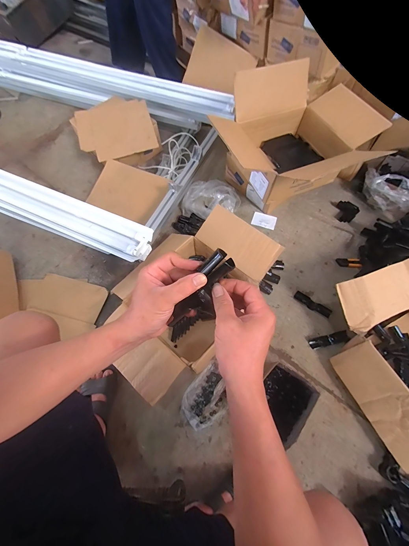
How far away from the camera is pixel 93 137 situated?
3.362 feet

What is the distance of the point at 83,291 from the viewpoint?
875mm

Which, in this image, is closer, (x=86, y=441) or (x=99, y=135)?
(x=86, y=441)

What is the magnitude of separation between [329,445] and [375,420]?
13.7 cm

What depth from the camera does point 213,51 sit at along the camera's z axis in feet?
3.927

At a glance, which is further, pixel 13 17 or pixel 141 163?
pixel 13 17

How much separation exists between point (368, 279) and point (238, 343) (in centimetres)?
58.5

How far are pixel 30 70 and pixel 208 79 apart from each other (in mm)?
979

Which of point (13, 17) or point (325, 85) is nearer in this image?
point (325, 85)

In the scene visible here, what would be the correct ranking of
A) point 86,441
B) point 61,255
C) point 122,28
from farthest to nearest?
point 122,28
point 61,255
point 86,441

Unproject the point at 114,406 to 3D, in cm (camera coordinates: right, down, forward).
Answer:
(-26.2, 38.7, 68.8)

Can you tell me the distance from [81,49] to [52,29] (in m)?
0.340

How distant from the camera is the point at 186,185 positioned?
2.954 ft

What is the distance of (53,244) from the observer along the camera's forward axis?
0.960 meters

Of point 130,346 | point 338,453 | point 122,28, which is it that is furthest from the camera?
point 122,28

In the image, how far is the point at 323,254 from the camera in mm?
918

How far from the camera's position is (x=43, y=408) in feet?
1.042

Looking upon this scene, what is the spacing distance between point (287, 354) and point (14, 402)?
26.82 inches

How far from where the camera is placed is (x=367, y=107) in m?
0.834

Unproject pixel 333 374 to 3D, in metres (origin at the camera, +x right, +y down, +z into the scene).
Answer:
(0.397, 0.311, 0.724)

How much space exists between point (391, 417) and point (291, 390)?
9.52 inches

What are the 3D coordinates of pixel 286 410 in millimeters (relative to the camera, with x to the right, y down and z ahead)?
(227, 380, 656)

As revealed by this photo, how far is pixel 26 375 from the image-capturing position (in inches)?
11.76
